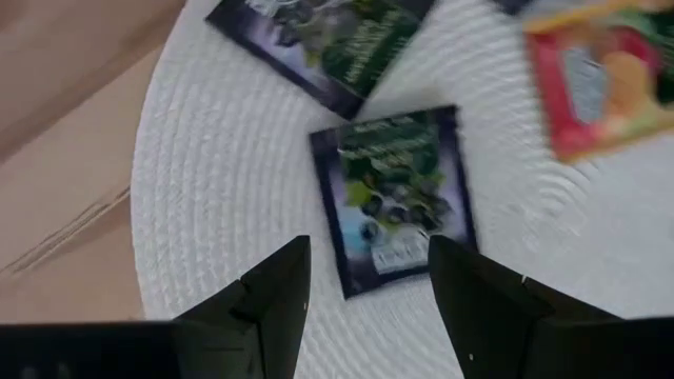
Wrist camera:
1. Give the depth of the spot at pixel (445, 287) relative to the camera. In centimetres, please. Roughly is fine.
9 centimetres.
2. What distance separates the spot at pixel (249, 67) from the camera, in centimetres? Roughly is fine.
15 centimetres.
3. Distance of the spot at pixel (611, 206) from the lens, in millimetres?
161 millimetres.
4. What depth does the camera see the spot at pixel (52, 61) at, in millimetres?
148 millimetres.
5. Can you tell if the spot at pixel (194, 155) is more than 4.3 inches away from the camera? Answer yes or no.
Yes.
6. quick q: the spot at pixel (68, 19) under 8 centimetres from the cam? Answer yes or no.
No.
